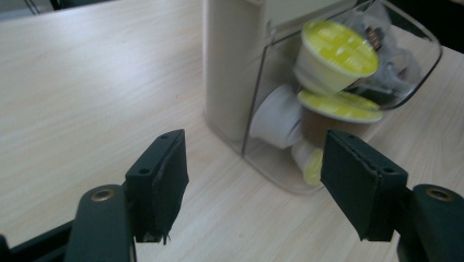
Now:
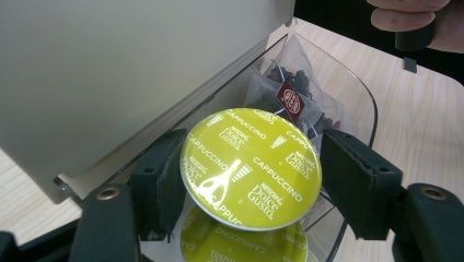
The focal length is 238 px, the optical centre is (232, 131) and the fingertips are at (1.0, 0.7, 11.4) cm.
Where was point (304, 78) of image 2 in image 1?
[381, 33]
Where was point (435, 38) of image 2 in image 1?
out of view
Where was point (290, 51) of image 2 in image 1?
[374, 13]
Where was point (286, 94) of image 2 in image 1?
[370, 34]
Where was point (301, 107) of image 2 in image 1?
[379, 46]
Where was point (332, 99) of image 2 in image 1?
[402, 50]
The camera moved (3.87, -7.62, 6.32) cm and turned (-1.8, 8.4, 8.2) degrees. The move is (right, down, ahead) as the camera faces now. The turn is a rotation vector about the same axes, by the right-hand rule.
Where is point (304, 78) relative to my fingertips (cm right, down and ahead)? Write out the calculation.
In image 1: (381, 33)
Lens distortion: small
Without the rotation = (381, 33) rotated by (1.8, -8.4, -8.2) degrees = (323, 15)
Shift in y = 15 − 78 = -63 px
Pixels from centre = 15 − 131 = -116 px
Depth = (focal length × move down − pixels from centre × move ahead) ÷ shift = (238 × (-7.62) − (-116) × 6.32) ÷ (-63) = (-1813.56 − (-733.12)) ÷ (-63) = -1080.44 ÷ (-63) = 17.1 cm
Right of the camera = (x − centre x) × depth ÷ focal length = (304 − 232) × 17.1 ÷ 238 = 5.2 cm
Down from the camera = (y − centre y) × depth ÷ focal length = (78 − 131) × 17.1 ÷ 238 = -3.8 cm
From the fingertips = (right, down, depth) − fingertips = (5.2, -3.8, 17.1) − (1.0, 0.7, 11.4) = (4.2, -4.5, 5.7) cm
Would closing now pinch that exact spot? no
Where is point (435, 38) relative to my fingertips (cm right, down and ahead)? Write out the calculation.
In image 1: out of view, so can't triangulate
Estimated depth ≈ 17.8 cm
Right of the camera = (x − centre x) × depth ÷ focal length = (435 − 232) × 17.8 ÷ 238 = 15.2 cm
Down from the camera = (y − centre y) × depth ÷ focal length = (38 − 131) × 17.8 ÷ 238 = -7.0 cm
From the fingertips = (right, down, depth) − fingertips = (15.2, -7.0, 17.8) − (1.0, 0.7, 11.4) = (14.2, -7.7, 6.4) cm
Would closing now pinch that exact spot? no
